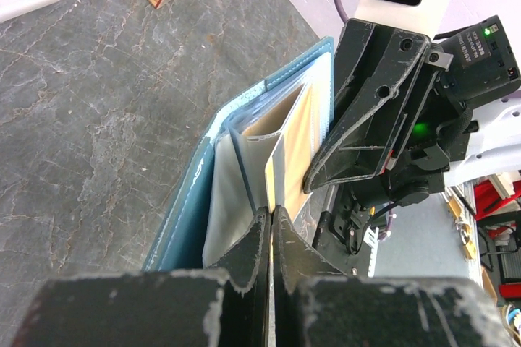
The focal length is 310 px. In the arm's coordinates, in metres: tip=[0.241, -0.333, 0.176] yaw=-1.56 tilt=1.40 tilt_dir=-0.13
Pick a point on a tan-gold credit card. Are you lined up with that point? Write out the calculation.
Tan-gold credit card: at (277, 163)
Going straight down, the gripper lands at: (148, 265)
Gap right in the image ≈ -0.013 m (as if seen from straight overhead; perspective puts the point's pixel right of the landing spot)
Gap up in the image ≈ 0.014 m
Image right, in the arm's axes = (cos(yaw), sin(yaw)) = (cos(-1.56), sin(-1.56)) = (0.011, -1.000)
Image up, in the arm's axes = (-sin(yaw), cos(yaw)) = (1.000, 0.011)
Move = gap right × image right + gap up × image up = -0.013 × (0.011, -1.000) + 0.014 × (1.000, 0.011) = (0.014, 0.013) m
New position = tip + move = (0.241, -0.333) + (0.014, 0.013) = (0.255, -0.320) m
Length of the move = √(0.014² + 0.013²) = 0.019 m
Lined up (within 0.02 m)? 0.019 < 0.02, so yes
